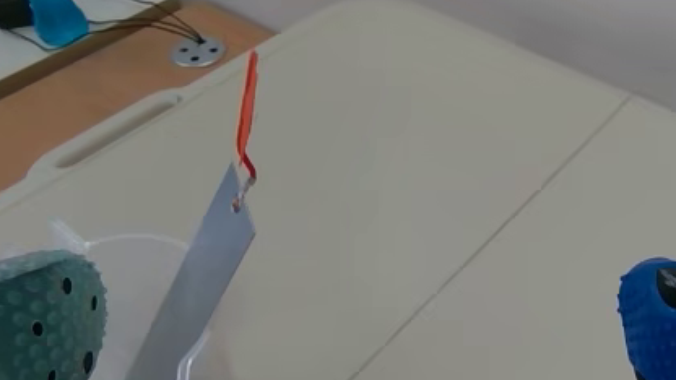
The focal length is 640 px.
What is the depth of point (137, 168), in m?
0.427
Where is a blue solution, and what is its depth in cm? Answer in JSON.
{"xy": [59, 20], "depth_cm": 88.6}
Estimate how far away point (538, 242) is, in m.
0.391
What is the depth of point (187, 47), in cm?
91.0
